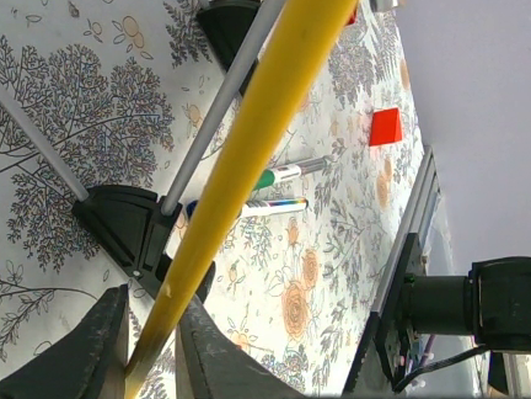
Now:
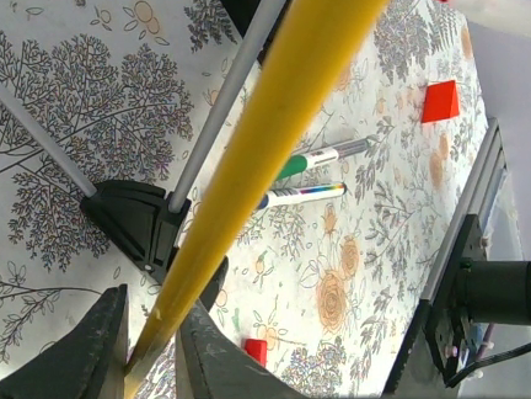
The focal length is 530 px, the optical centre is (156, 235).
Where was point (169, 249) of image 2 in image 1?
[159, 252]
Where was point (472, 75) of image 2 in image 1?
[410, 105]
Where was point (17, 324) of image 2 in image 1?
[14, 323]
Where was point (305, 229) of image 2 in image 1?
[271, 241]
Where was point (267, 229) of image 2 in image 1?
[239, 239]
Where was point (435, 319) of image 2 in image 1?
[384, 330]
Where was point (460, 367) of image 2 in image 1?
[406, 375]
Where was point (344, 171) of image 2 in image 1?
[305, 187]
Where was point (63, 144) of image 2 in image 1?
[58, 148]
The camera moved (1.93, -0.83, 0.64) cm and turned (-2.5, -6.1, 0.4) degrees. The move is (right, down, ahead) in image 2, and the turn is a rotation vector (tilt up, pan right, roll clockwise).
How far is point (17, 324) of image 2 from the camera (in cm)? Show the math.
In image 1: (14, 323)
Lens distortion: small
With the camera's turn undone = (14, 323) rotated by (2.5, 6.1, -0.4) degrees = (74, 298)
Shift in x = 74 − 17 = 57 px
Pixels from centre = 74 − 156 = -82 px
Depth = (focal length × move right − pixels from centre × move ahead) ÷ shift = (530 × 1.93 − (-82) × 0.64) ÷ 57 = (1022.9 − (-52.48)) ÷ 57 = 1075.38 ÷ 57 = 18.9 cm
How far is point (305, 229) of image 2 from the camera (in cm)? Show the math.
In image 1: (271, 241)
Lens distortion: small
With the camera's turn undone = (271, 241) rotated by (2.5, 6.1, -0.4) degrees = (332, 217)
Shift in x = 332 − 305 = 27 px
Pixels from centre = 332 − 156 = 176 px
Depth = (focal length × move right − pixels from centre × move ahead) ÷ shift = (530 × 1.93 − 176 × 0.64) ÷ 27 = (1022.9 − 112.64) ÷ 27 = 910.26 ÷ 27 = 33.7 cm
